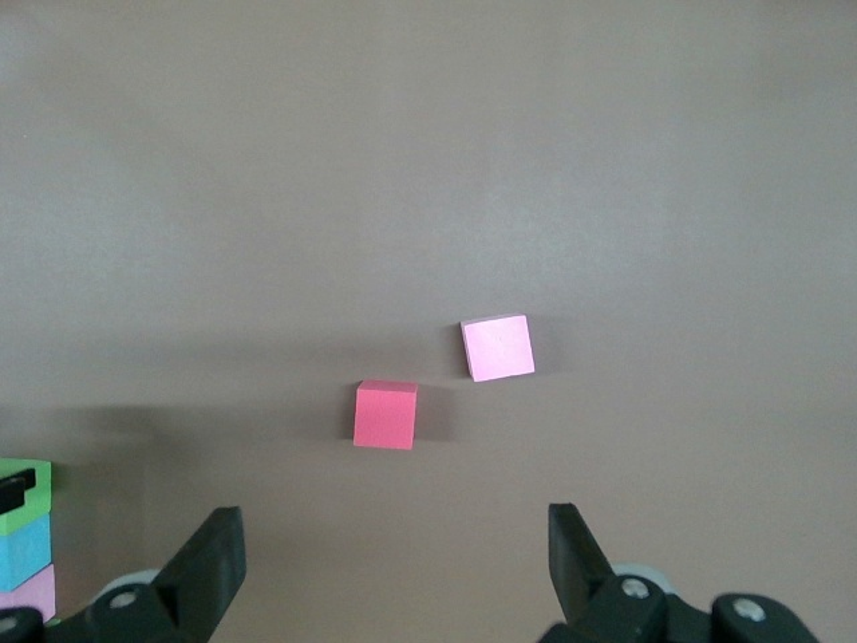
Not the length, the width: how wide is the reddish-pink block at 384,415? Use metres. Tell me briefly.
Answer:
The reddish-pink block at 384,415 is approximately 0.059 meters in width.
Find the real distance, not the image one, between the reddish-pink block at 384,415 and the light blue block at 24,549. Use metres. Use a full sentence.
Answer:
The straight-line distance between the reddish-pink block at 384,415 and the light blue block at 24,549 is 0.432 meters.
